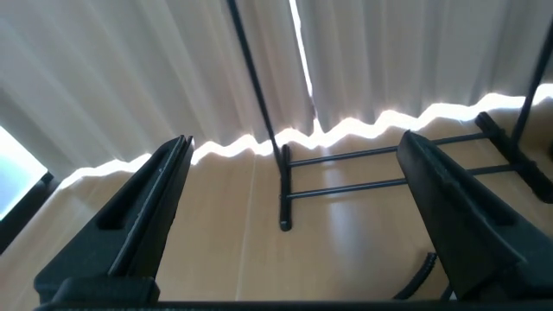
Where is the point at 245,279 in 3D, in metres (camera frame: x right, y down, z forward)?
(-0.088, 0.369, 0.848)

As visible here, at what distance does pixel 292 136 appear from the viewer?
1227mm

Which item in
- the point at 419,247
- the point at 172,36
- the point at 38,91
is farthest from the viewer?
the point at 38,91

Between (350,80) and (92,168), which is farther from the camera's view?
(92,168)

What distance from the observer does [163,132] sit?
1.237 meters

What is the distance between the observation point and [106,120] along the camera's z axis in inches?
48.44

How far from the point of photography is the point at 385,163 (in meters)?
1.022

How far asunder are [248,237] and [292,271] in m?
0.193

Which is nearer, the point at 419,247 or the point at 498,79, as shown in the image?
the point at 419,247

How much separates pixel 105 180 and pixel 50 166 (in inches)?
13.65

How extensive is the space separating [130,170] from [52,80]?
0.494 m

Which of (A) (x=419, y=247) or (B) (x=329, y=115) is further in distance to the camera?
(B) (x=329, y=115)

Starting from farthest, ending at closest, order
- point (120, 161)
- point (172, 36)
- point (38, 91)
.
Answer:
point (120, 161) > point (38, 91) > point (172, 36)

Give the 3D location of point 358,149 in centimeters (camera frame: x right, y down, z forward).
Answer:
(32.9, -3.4, 110.8)

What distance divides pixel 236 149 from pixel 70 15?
750mm

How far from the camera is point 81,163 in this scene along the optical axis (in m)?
1.459

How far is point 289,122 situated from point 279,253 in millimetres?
554

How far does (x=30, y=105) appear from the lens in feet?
3.953

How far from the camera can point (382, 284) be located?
750 mm

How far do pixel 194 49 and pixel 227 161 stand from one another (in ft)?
1.524

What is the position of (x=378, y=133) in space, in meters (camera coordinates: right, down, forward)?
(0.419, -0.098, 1.137)

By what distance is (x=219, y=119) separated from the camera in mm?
1167

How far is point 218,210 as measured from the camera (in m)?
1.043
